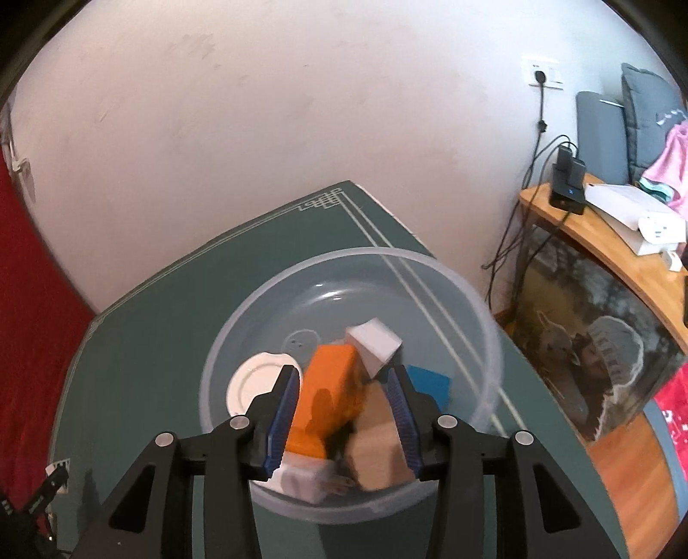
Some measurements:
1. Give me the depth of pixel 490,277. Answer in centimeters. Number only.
72.9
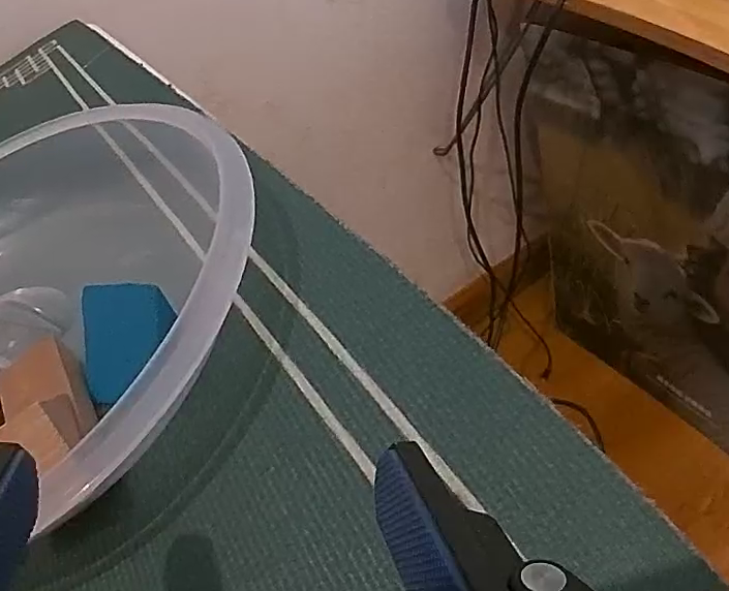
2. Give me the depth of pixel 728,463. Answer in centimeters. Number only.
75.1
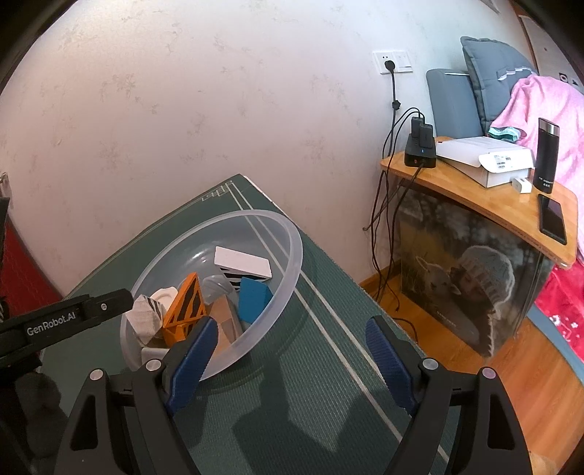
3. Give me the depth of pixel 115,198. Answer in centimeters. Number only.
44.6
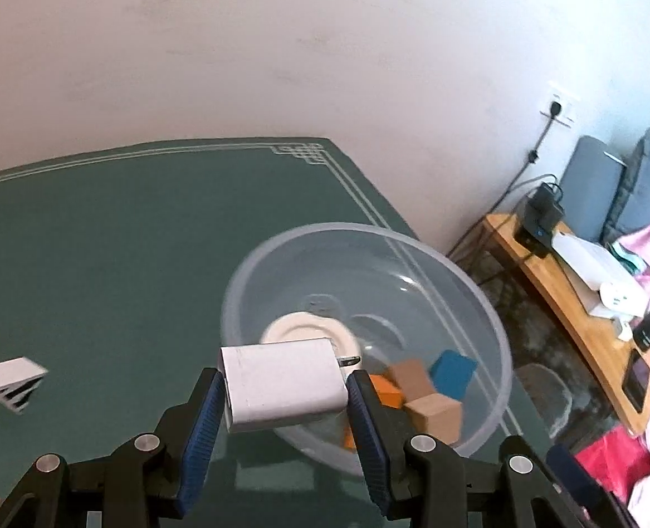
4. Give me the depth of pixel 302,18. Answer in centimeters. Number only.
41.6
